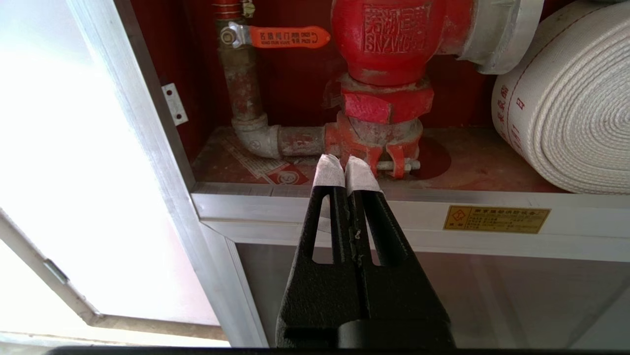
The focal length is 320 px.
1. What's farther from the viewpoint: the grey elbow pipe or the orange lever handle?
The grey elbow pipe.
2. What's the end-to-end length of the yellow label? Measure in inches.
3.6 in.
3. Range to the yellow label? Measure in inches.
12.3 in.
